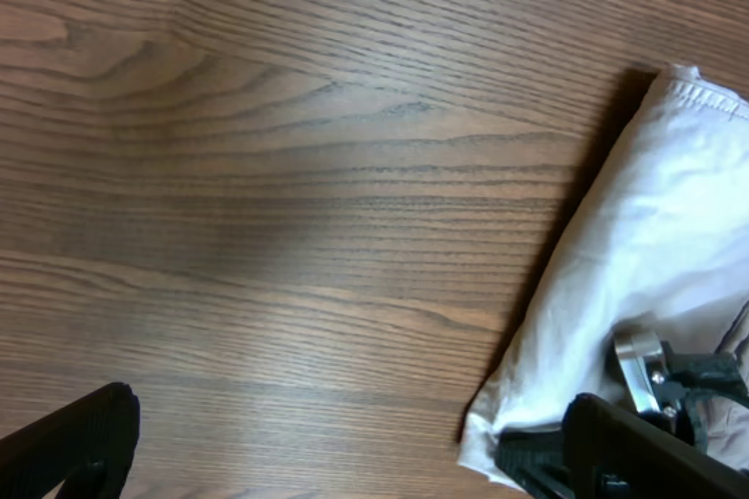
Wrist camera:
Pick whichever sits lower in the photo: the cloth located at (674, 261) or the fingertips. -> the fingertips
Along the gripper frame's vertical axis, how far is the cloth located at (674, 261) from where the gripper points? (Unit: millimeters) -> down by 53 millimeters
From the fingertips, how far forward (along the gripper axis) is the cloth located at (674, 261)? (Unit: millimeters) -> approximately 170 millimeters
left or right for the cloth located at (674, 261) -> right
